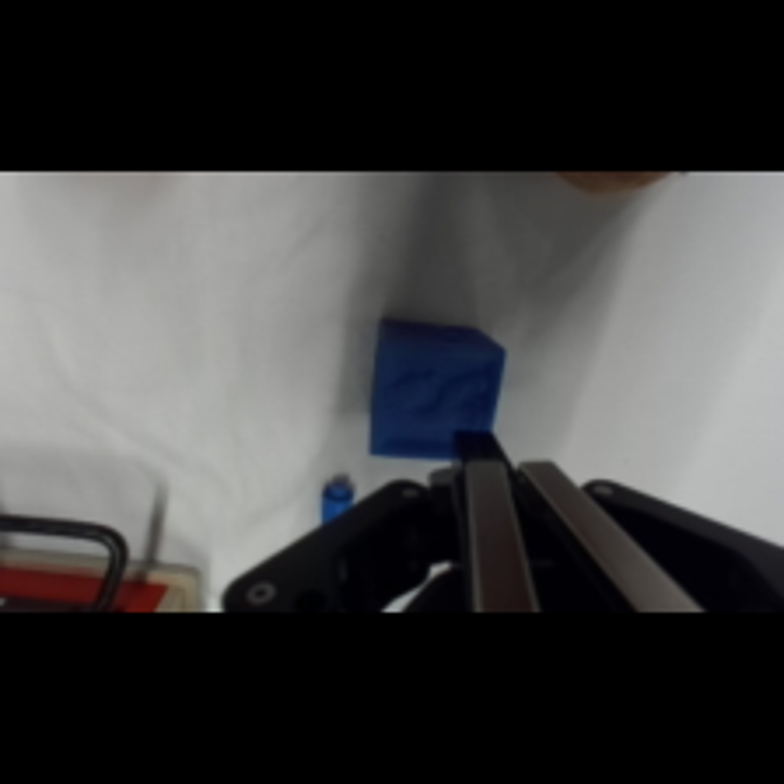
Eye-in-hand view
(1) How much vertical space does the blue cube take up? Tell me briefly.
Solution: It's 2.1 inches tall.
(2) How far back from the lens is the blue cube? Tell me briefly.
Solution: About 7.2 inches from the camera.
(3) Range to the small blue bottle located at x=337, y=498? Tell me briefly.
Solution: 9.4 inches from the camera.
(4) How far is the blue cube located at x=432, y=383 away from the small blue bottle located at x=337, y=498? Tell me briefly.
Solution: approx 3.8 inches
